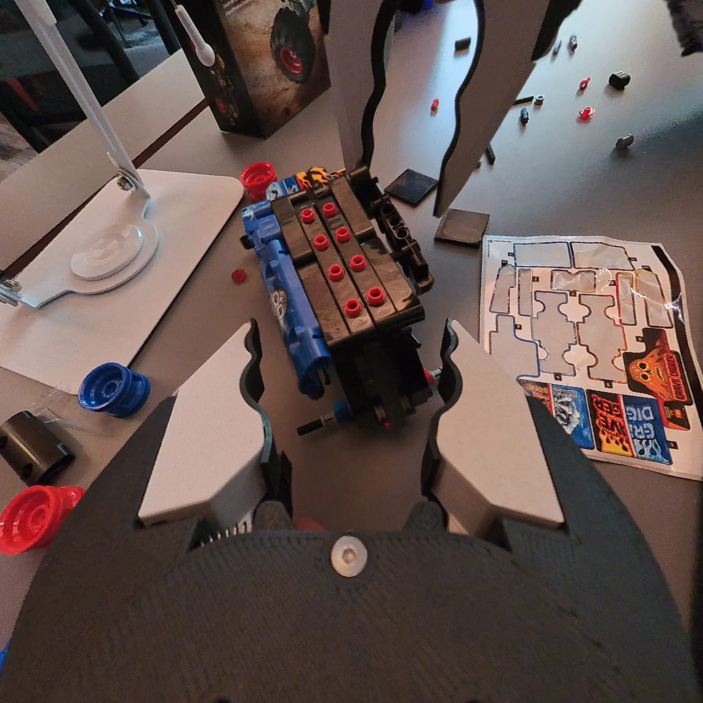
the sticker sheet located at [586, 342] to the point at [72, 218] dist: 45.9 cm
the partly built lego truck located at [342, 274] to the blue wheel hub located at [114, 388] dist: 17.2 cm
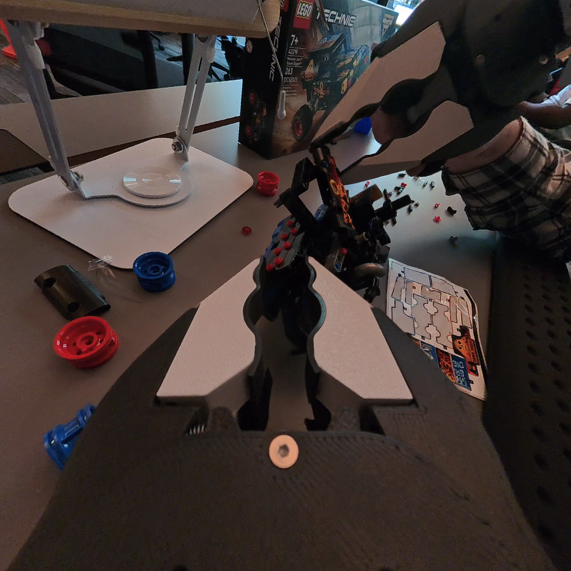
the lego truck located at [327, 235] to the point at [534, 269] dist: 35.6 cm
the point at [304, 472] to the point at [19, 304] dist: 24.5 cm
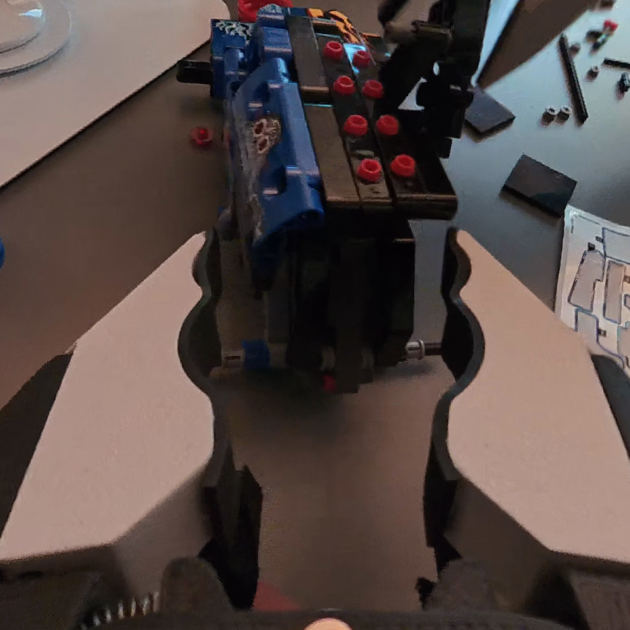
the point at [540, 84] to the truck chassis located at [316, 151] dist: 26.5 cm
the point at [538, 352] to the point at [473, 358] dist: 1.1 cm
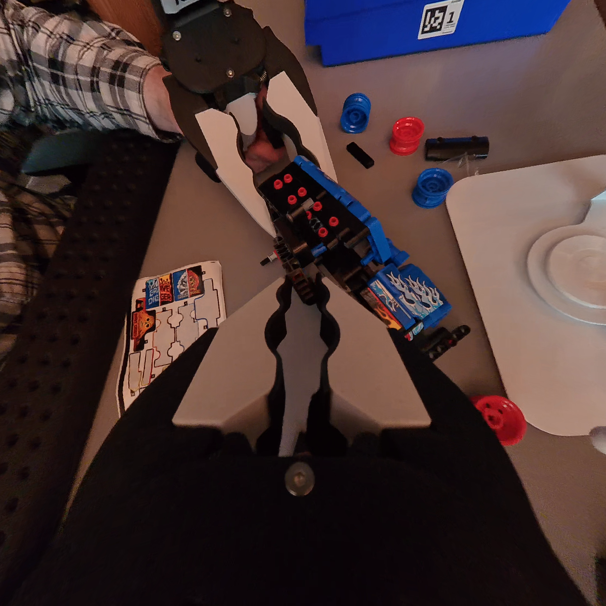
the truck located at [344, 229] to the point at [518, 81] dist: 31.9 cm
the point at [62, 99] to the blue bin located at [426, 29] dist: 42.7 cm
